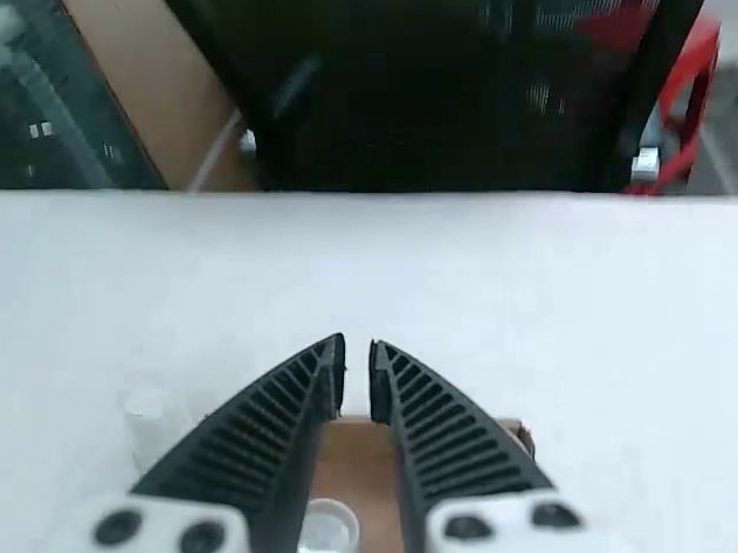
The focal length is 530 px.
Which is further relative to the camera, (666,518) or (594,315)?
(594,315)

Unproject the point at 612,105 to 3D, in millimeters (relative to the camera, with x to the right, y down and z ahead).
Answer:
(254, -179, 550)

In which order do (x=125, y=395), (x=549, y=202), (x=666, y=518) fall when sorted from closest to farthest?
(x=666, y=518)
(x=125, y=395)
(x=549, y=202)

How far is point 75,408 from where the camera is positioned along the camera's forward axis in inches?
14.74

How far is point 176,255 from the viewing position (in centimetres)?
48.9

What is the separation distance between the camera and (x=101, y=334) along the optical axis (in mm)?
423

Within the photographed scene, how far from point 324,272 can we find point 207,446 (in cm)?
36.6

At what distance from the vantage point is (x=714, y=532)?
275mm

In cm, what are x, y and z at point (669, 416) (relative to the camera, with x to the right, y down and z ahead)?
(18.8, 8.8, 32.8)

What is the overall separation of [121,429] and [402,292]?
225mm

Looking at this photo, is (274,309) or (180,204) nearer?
(274,309)

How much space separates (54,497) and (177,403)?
0.088 metres

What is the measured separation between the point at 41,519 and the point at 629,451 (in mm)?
355

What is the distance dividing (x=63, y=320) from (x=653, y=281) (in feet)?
1.557

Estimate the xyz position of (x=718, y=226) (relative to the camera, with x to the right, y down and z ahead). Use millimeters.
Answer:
(296, -43, 444)

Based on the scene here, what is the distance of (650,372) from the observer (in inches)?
13.84

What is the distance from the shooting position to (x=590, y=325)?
1.263 ft

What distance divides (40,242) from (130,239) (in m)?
0.091

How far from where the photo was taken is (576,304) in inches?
15.78

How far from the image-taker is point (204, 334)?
41.3 cm

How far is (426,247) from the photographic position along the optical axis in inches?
18.38

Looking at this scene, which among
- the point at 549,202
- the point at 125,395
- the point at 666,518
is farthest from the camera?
the point at 549,202

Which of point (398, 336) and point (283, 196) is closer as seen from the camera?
point (398, 336)
